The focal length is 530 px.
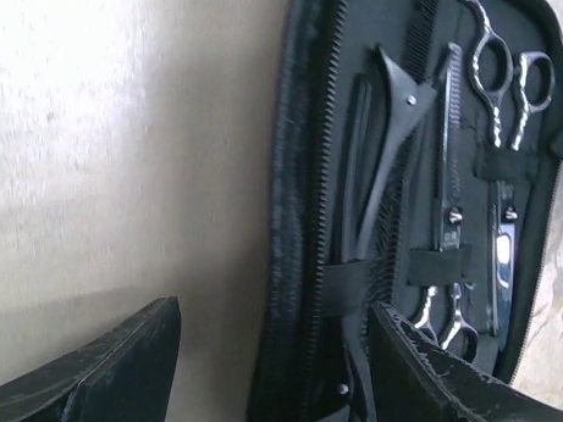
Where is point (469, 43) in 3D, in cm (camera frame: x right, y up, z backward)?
(7.9, 7.1, -21.9)

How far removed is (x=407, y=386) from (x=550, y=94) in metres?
0.21

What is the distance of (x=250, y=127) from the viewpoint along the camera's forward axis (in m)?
0.18

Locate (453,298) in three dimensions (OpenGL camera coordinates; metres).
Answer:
(0.078, -0.040, -0.235)

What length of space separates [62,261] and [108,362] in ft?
0.22

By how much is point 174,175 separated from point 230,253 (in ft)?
0.11

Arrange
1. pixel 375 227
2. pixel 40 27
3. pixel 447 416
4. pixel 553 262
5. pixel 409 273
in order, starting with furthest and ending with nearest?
1. pixel 553 262
2. pixel 409 273
3. pixel 375 227
4. pixel 40 27
5. pixel 447 416

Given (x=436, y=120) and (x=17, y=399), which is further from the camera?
(x=436, y=120)

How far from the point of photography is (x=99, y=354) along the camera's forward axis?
3.91 inches

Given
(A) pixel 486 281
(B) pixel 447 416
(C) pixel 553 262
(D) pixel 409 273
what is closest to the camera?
(B) pixel 447 416

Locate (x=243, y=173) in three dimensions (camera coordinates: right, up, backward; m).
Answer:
(-0.013, 0.013, -0.180)

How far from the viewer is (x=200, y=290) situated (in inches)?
6.96

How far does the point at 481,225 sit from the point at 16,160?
191mm

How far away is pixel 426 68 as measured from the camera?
20.6 cm

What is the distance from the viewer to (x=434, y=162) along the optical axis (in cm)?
21.8

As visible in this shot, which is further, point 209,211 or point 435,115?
point 435,115

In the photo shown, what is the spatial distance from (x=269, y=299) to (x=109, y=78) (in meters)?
0.08

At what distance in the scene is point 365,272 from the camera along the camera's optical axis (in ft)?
0.63

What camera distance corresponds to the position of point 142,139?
0.526ft

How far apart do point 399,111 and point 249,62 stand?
58 millimetres

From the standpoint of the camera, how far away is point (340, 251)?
181 mm

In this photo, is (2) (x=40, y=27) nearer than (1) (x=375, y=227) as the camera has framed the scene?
Yes

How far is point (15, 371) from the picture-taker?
0.489ft
